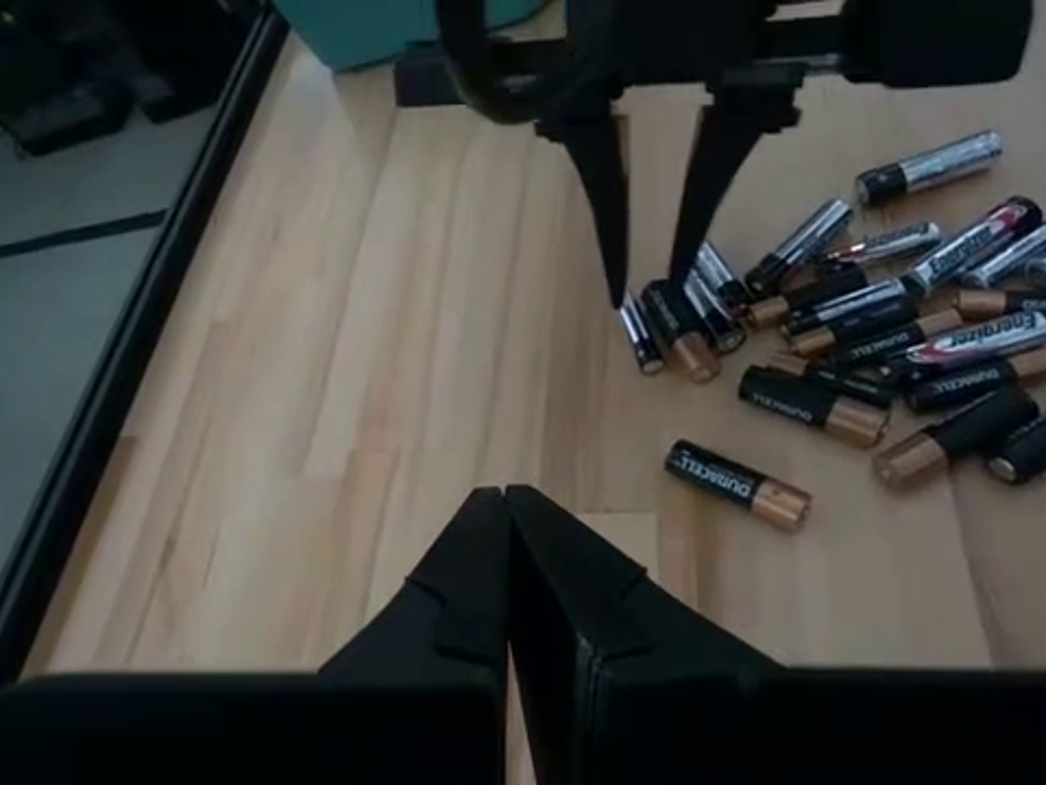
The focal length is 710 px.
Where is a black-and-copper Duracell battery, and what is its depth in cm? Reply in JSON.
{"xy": [779, 502], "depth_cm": 23.4}
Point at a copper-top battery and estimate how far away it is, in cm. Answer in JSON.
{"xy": [972, 432], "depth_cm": 22.3}
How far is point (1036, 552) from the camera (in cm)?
21.0
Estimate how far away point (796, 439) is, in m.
0.255
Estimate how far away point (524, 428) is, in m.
0.301
